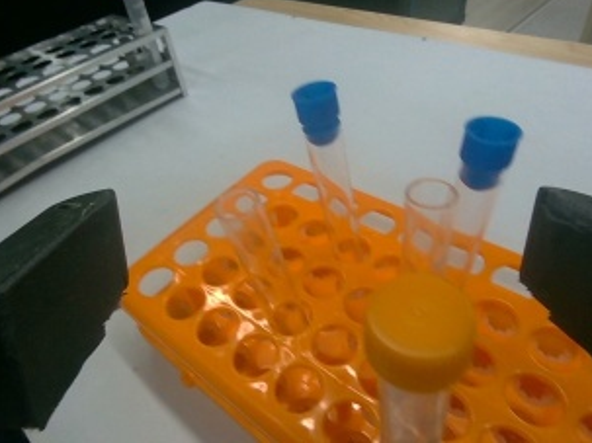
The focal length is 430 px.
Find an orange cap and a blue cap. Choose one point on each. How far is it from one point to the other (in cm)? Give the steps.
Orange cap: pixel (421, 313), depth ≈ 8.0 cm
Blue cap: pixel (493, 135), depth ≈ 12.7 cm
Difference across the image ≈ 5.5 cm
Depth difference = 12.7 − 8.0 = 4.7 cm
Straight-line distance = √(difference across the image² + depth difference²) = √(5.5² + 4.7²) = 7.2 cm
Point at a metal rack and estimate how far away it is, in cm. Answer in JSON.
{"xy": [42, 96], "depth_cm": 37.9}
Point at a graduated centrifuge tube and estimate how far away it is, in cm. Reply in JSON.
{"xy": [315, 96], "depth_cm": 15.2}
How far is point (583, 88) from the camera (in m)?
0.37
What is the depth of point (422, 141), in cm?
34.1
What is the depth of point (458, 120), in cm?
35.6
